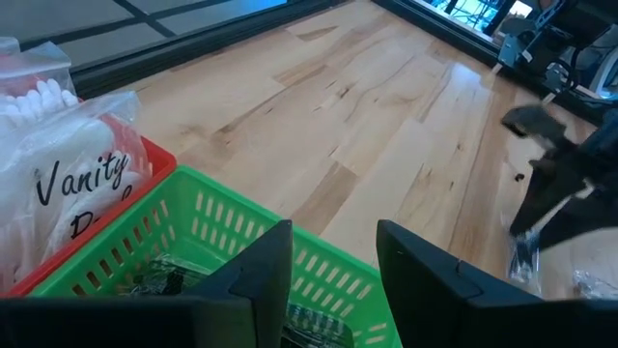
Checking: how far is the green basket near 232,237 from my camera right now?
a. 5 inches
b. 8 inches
b. 8 inches
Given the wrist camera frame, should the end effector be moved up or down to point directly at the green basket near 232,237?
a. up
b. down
b. down
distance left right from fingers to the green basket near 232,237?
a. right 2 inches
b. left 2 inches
b. left 2 inches
